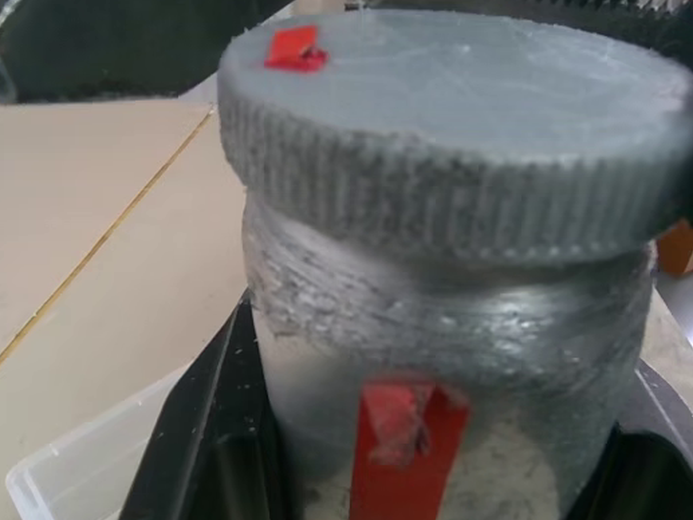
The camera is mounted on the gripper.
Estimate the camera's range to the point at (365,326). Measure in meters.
0.054 m
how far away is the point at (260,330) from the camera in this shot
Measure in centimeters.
6.0 cm
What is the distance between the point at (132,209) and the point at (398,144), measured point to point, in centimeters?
42.0 cm
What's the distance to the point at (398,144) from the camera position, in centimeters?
4.9 cm
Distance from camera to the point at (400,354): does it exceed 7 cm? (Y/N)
N
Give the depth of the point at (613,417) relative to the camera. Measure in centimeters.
6.1 cm
